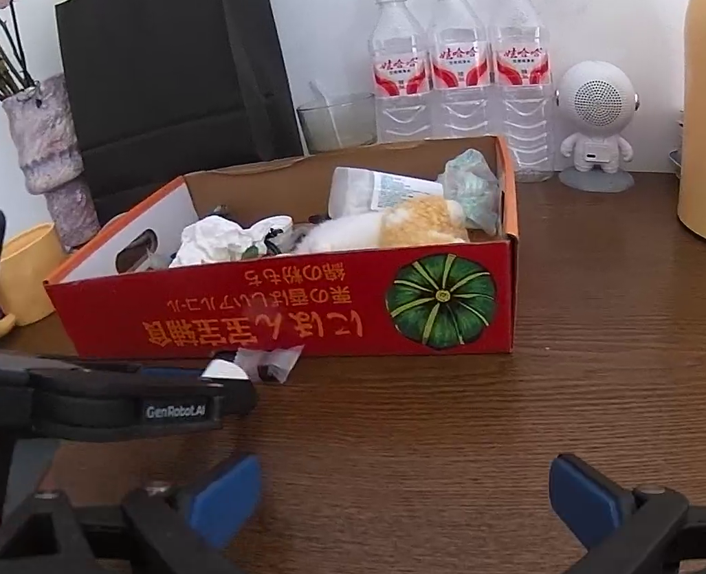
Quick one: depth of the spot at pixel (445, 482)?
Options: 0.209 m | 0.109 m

0.209 m

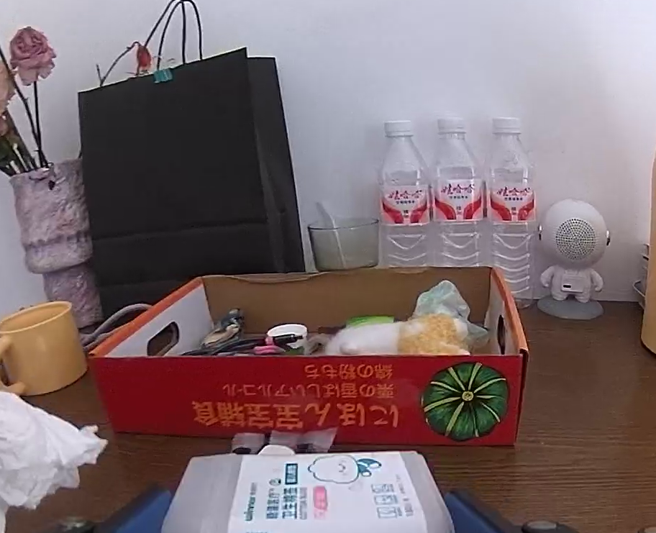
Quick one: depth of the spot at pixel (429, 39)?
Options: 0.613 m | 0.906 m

0.613 m

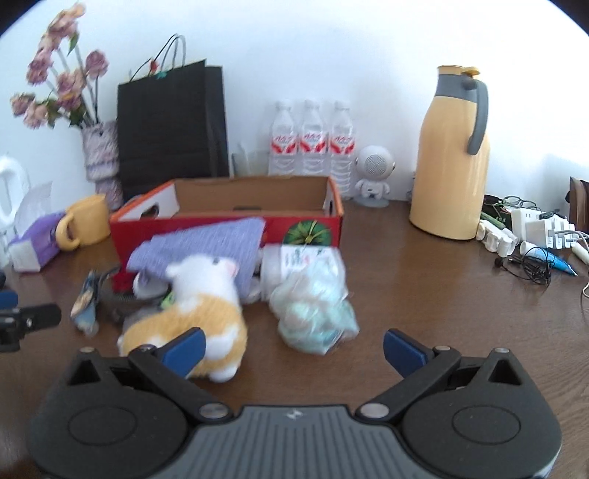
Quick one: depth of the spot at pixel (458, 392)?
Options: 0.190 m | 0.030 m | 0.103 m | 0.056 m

0.056 m

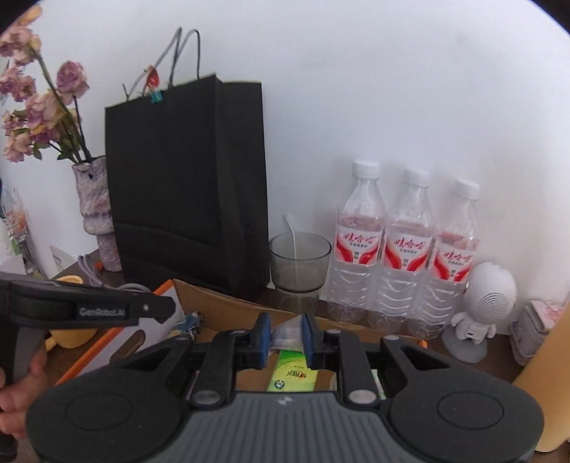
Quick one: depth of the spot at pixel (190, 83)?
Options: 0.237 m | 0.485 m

0.237 m

